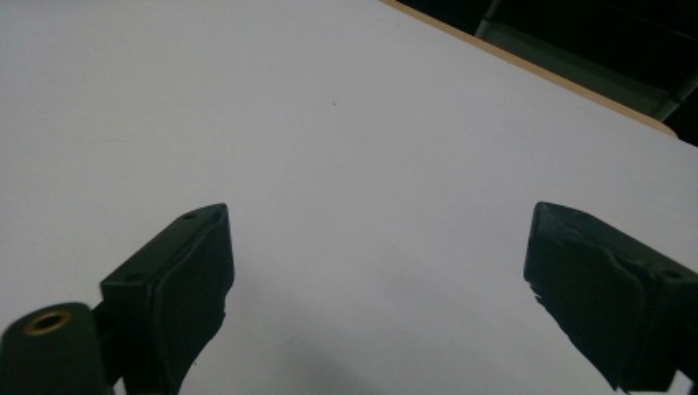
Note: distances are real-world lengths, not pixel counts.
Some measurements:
[INFO] dist the spot at pixel column 213, row 81 to the spot at pixel column 270, row 201: 10.7 cm
[INFO] camera-to-spot at pixel column 404, row 97 distance: 27.7 cm
[INFO] camera-to-spot at pixel column 307, row 303 distance: 14.3 cm
[INFO] more distant: the spot at pixel column 195, row 51 or the spot at pixel column 270, row 201: the spot at pixel column 195, row 51
